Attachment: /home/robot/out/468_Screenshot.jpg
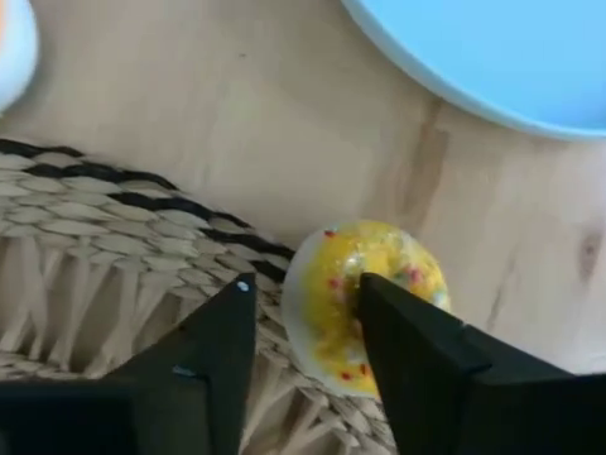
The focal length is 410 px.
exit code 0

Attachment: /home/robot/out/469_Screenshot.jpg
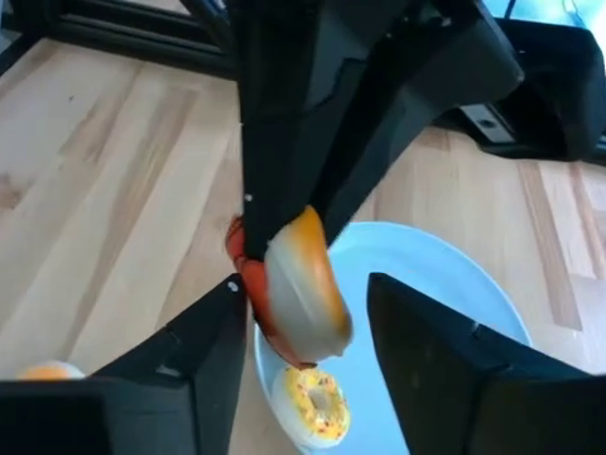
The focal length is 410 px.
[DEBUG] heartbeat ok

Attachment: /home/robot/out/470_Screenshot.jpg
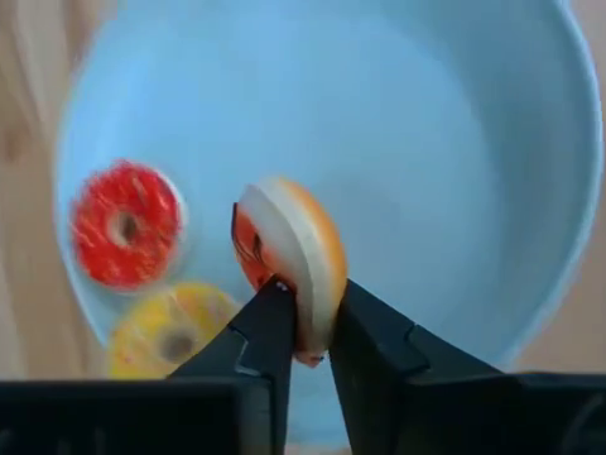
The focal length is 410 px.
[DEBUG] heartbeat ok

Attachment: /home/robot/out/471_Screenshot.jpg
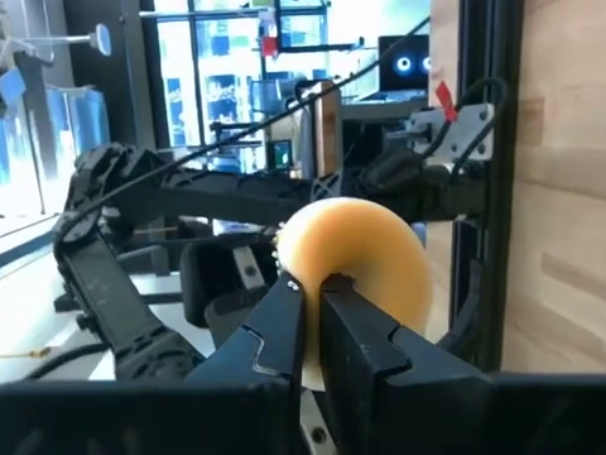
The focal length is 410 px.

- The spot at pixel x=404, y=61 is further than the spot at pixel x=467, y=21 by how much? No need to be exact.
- Roughly 1.59 m.
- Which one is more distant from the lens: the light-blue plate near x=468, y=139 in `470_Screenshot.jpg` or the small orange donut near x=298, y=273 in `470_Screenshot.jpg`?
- The light-blue plate, I'd say.
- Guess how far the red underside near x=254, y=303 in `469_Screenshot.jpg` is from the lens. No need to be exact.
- Estimated at 0.10 m.
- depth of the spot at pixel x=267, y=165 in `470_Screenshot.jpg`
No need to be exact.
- Around 0.15 m.
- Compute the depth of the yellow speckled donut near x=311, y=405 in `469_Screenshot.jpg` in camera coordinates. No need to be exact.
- It's roughly 0.23 m from the lens.
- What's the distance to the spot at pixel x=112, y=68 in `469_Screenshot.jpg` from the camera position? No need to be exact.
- The depth is 0.41 m.
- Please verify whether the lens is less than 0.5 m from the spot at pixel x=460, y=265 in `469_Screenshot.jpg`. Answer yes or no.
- Yes.
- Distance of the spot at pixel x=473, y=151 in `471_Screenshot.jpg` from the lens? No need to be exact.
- Maybe 0.39 m.
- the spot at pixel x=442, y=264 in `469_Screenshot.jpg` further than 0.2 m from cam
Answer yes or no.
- Yes.
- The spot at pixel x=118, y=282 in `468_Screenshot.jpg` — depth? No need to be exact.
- It's roughly 0.11 m from the lens.
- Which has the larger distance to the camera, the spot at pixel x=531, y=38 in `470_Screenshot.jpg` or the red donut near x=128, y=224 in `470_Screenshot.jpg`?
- The red donut near x=128, y=224 in `470_Screenshot.jpg` is the more distant one.
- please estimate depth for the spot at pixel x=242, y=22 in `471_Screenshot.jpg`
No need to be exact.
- That's 3.64 m.
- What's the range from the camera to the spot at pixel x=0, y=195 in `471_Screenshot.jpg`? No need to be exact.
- Around 2.83 m.
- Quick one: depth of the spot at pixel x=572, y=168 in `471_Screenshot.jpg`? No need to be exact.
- The depth is 0.32 m.
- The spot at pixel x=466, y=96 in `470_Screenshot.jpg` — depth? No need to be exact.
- It's about 0.13 m away.
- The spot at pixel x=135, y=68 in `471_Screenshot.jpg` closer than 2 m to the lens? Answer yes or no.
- No.
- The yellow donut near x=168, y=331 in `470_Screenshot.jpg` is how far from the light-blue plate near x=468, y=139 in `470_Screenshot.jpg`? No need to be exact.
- Approximately 0.12 m.
